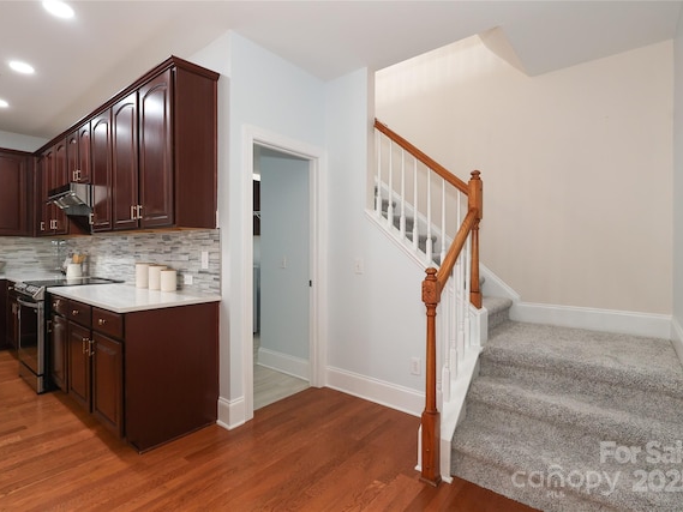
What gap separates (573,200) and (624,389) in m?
1.66

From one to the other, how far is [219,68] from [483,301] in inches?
108

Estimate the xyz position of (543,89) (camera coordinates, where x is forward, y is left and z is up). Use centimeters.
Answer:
(320, -175, 145)

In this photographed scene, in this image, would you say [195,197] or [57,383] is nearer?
[195,197]

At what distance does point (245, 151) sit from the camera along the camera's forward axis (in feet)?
8.54

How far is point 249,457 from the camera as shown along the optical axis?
7.10 ft

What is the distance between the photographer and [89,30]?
102 inches

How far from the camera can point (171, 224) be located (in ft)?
7.94

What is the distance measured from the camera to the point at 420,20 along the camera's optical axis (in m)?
2.41

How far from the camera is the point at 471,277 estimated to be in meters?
2.79

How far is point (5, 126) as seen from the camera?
4655 millimetres

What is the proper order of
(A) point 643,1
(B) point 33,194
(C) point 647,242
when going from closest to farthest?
1. (A) point 643,1
2. (C) point 647,242
3. (B) point 33,194

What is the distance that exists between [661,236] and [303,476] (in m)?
3.02

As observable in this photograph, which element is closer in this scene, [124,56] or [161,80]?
[161,80]

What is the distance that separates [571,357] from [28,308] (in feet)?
14.0

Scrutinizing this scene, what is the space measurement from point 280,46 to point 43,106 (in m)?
3.04

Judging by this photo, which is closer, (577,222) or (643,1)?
(643,1)

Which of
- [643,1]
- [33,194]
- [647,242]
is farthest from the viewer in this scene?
[33,194]

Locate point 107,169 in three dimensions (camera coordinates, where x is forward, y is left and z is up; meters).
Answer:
(3.03, 1.94, 0.72)

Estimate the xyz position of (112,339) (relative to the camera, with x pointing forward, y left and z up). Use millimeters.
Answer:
(2265, 1419, -520)

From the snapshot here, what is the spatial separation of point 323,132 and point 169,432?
8.50 ft

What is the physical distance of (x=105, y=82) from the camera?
341 cm

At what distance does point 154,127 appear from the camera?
2.51 meters
